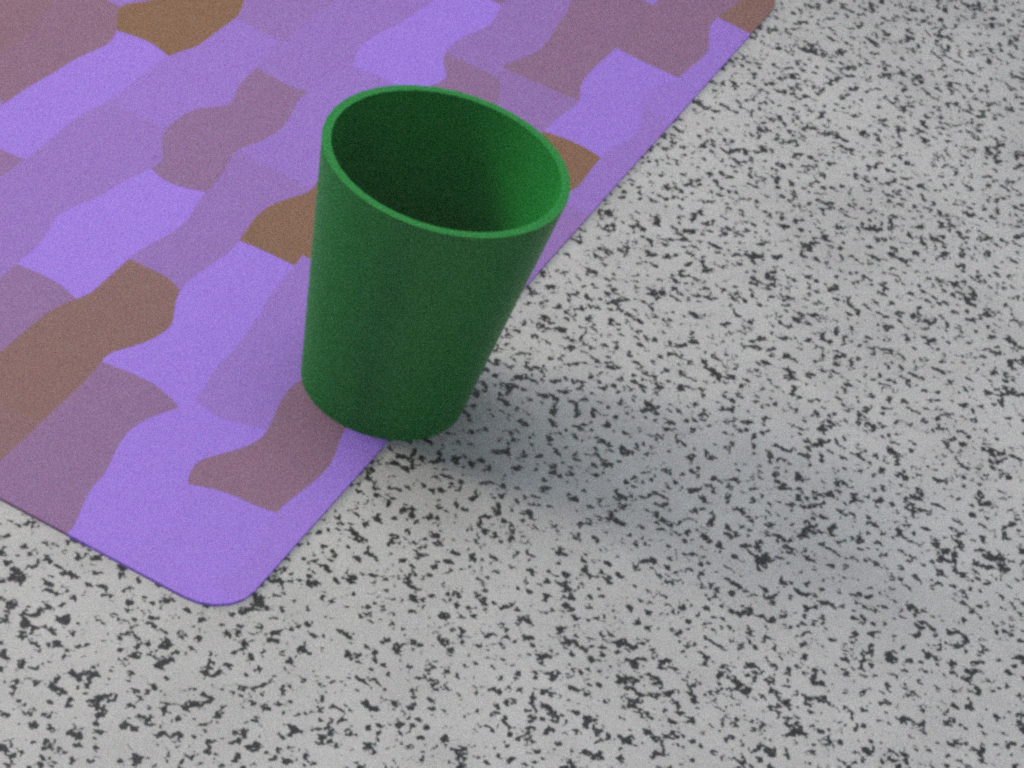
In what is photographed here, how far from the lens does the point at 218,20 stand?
1050 millimetres

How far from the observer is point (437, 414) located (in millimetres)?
877

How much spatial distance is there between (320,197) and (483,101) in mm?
71

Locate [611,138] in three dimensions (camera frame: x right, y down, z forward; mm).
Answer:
(40, -98, 1055)

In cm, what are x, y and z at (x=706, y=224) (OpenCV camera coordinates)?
(7.6, -6.2, 102.7)

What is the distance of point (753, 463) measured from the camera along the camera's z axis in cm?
92.0

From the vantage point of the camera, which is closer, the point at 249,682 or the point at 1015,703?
the point at 249,682

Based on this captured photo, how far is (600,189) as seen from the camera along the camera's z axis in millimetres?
1025

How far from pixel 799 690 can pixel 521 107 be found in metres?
0.315

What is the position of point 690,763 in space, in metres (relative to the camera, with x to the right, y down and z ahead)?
(0.054, 0.115, 0.800)

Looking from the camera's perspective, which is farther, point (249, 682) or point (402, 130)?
point (402, 130)

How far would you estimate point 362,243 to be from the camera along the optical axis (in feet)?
2.705

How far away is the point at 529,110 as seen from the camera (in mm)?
1056

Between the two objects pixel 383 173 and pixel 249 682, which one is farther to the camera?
pixel 383 173

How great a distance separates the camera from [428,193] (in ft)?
2.922

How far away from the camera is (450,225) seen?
895mm

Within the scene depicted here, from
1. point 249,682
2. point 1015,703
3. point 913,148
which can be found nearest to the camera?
point 249,682

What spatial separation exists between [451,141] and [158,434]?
13.8cm

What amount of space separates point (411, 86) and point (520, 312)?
11.7cm

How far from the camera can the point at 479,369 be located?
875 millimetres

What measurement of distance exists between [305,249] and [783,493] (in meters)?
0.193

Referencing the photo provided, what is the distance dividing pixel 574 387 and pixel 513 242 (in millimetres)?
117

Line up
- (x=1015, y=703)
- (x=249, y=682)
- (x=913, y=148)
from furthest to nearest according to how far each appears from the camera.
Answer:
(x=913, y=148), (x=1015, y=703), (x=249, y=682)
